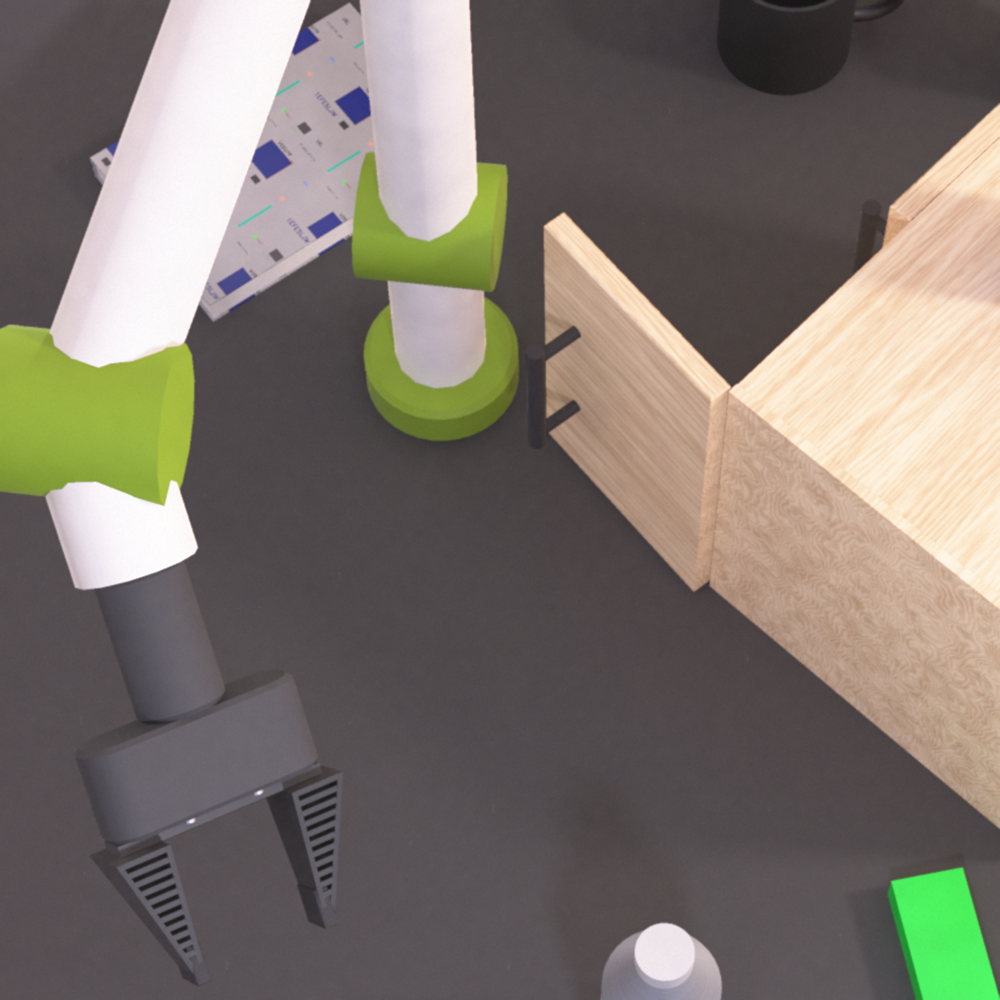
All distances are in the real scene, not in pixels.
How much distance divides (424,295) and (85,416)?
0.473 meters

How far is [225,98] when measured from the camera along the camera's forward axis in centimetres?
122.2

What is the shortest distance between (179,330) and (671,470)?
46.3 cm

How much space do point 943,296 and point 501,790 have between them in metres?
0.389

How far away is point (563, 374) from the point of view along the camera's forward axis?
169.5 cm

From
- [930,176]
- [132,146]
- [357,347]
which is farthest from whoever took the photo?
[357,347]

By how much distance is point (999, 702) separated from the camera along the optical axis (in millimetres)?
1541

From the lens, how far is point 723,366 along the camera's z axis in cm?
180.6

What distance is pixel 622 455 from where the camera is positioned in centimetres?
169.3

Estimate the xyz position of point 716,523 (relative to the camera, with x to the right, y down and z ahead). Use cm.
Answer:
(12.5, 1.4, 166.2)

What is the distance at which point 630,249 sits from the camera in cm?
184.7

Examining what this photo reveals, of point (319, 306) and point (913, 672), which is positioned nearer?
point (913, 672)

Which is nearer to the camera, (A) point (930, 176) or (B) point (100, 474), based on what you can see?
(B) point (100, 474)

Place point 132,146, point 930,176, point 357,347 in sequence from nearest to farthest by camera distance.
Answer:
point 132,146, point 930,176, point 357,347

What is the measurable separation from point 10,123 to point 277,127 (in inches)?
7.16

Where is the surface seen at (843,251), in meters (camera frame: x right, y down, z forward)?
(0.220, -0.159, 1.843)

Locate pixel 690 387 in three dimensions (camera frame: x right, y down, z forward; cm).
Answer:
(10.2, -6.0, 153.6)

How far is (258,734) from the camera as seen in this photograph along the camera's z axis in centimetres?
127.8

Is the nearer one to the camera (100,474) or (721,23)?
(100,474)

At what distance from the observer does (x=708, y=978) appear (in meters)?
1.479

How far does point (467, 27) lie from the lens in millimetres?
1477

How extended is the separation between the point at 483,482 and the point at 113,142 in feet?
1.160

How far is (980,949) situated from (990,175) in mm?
430
